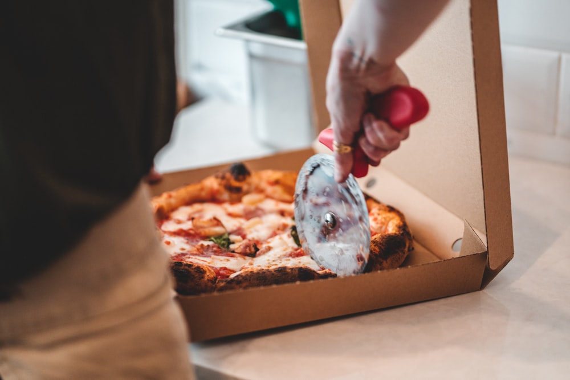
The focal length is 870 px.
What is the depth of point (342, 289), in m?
0.770
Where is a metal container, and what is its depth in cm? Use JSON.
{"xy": [276, 80], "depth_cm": 126.4}
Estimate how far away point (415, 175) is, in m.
0.948
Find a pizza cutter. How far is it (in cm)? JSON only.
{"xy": [346, 200], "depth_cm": 80.9}
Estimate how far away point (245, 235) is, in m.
0.943
